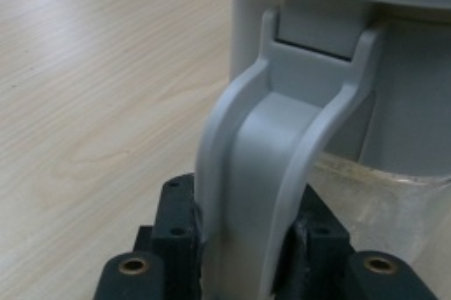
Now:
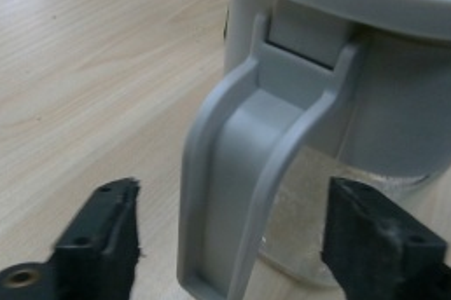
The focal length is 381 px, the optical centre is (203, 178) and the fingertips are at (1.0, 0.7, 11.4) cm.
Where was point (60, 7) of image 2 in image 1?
[131, 40]
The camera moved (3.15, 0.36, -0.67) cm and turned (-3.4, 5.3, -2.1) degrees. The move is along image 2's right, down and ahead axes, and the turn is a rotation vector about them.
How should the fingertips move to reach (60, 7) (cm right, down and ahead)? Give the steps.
Same point in image 1: (131, 40)
Lens distortion: small
With the camera's turn undone = (131, 40) rotated by (3.4, -5.3, 2.1) degrees = (97, 7)
Shift in x = 97 − 60 = 37 px
Pixels from centre = 97 − 203 = -106 px
Depth = (focal length × move right − pixels from centre × move ahead) ÷ shift = (381 × 3.15 − (-106) × (-0.67)) ÷ 37 = (1200.15 − 71.02) ÷ 37 = 1129.13 ÷ 37 = 30.5 cm
Right of the camera = (x − centre x) × depth ÷ focal length = (60 − 203) × 30.5 ÷ 381 = -11.4 cm
Down from the camera = (y − centre y) × depth ÷ focal length = (7 − 178) × 30.5 ÷ 381 = -13.7 cm
Offset = (right, down, depth) − fingertips = (-11.4, -13.7, 30.5) − (1.0, 0.7, 11.4) = (-12.4, -14.4, 19.1) cm
If I closed now, would that point be between the fingertips? no
